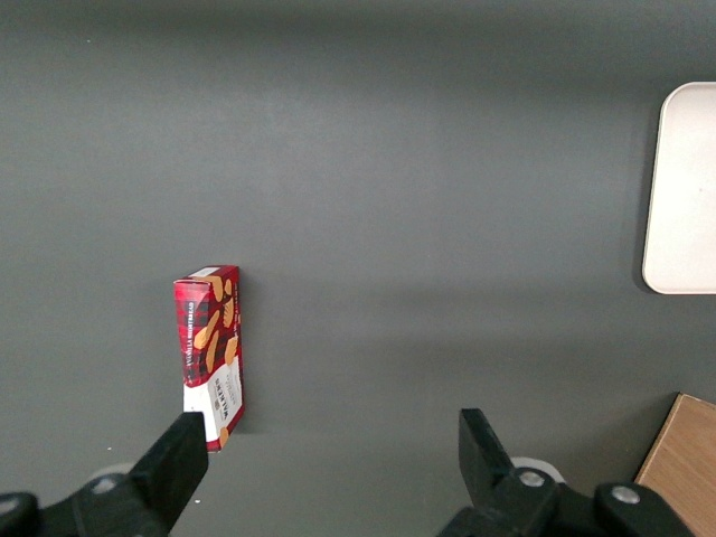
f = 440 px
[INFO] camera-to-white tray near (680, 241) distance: 542 mm.
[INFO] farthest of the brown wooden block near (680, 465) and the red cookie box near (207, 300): The brown wooden block.
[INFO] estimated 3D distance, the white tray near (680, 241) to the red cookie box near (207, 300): 574 mm.
